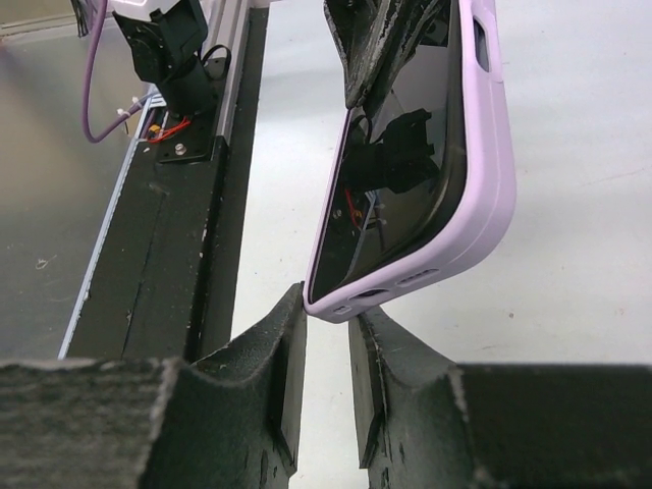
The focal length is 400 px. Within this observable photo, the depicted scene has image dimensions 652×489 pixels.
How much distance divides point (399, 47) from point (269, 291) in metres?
0.278

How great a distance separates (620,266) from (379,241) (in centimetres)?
33.6

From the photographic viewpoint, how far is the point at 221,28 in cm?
64.6

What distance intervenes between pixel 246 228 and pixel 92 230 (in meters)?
0.188

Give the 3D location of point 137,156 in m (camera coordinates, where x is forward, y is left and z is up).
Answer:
(0.505, 0.247, 0.116)

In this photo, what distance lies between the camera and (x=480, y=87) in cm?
7.4

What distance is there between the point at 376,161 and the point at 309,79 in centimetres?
46.6

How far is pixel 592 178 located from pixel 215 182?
398 mm

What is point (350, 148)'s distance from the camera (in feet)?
0.470

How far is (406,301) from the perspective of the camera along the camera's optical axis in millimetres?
352

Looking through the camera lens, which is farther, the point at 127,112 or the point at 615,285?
the point at 127,112

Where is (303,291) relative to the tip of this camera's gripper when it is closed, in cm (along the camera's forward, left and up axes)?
(-1.7, 0.8, 0.2)

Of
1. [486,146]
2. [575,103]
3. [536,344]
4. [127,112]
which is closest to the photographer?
[486,146]

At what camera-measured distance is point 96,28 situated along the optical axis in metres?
0.398

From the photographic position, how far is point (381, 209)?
10.7cm

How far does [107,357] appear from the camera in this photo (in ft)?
1.198

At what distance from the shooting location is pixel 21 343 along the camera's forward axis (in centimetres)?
38.9

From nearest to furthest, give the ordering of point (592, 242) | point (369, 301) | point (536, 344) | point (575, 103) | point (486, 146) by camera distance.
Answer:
point (486, 146), point (369, 301), point (536, 344), point (592, 242), point (575, 103)

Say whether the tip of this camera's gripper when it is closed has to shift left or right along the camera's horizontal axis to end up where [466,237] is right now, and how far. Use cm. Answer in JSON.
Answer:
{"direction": "right", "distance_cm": 2.5}

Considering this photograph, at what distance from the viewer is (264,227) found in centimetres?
42.0

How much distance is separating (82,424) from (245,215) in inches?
16.21

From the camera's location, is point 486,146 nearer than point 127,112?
Yes

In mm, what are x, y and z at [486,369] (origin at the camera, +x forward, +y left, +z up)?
(34, -14, -11)

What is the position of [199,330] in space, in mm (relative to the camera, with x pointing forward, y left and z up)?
(376, 124, -79)

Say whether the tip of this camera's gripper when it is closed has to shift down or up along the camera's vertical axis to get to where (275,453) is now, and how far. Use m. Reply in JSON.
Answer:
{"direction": "down", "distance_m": 0.019}

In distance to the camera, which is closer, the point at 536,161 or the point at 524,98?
the point at 536,161

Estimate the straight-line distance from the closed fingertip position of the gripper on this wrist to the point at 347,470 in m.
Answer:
0.205
